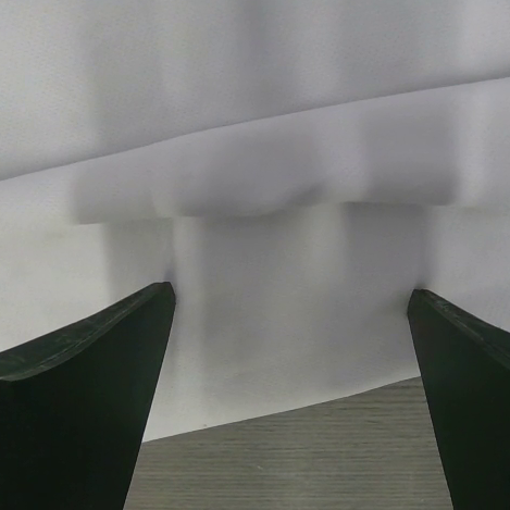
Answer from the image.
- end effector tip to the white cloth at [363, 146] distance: 58 millimeters
